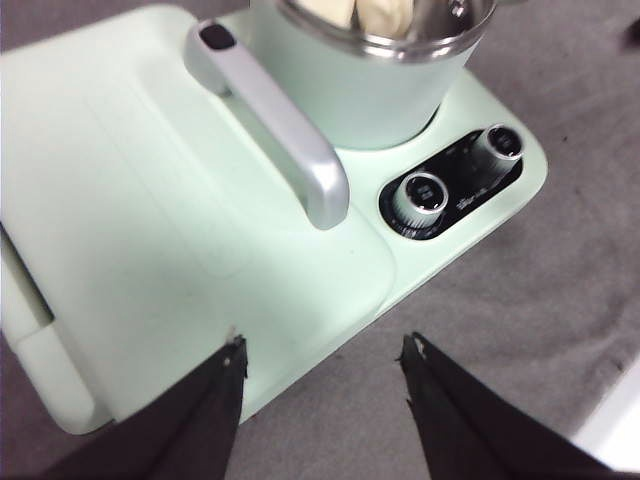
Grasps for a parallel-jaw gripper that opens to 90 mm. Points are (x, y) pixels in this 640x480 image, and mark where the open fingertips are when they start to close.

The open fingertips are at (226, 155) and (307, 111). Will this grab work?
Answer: Yes

